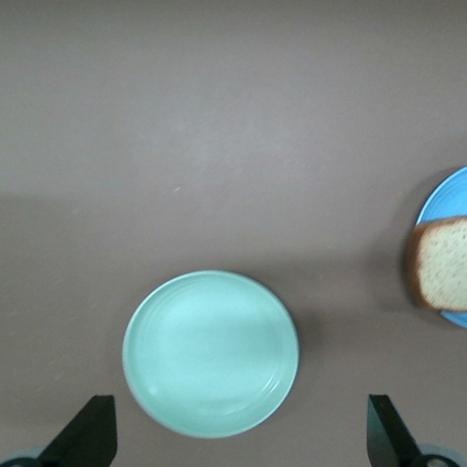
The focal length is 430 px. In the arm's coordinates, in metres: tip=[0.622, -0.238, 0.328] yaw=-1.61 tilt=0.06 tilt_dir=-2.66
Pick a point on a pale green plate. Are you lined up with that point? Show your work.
Pale green plate: pixel (210, 351)
Spot straight below the gripper: (253, 255)
Gap right in the image ≈ -0.053 m
Gap up in the image ≈ -0.113 m
Image right, in the arm's axes = (cos(yaw), sin(yaw)) = (cos(-1.61), sin(-1.61)) = (-0.039, -0.999)
Image up, in the arm's axes = (-sin(yaw), cos(yaw)) = (0.999, -0.039)
Move = gap right × image right + gap up × image up = -0.053 × (-0.039, -0.999) + (-0.113) × (0.999, -0.039) = (-0.111, 0.057) m
Target = tip + move = (0.622, -0.238) + (-0.111, 0.057) = (0.511, -0.181) m
Length of the move = √((-0.111)² + 0.057²) = 0.125 m
Lined up (within 0.02 m)? 0.125 ≥ 0.02, so no
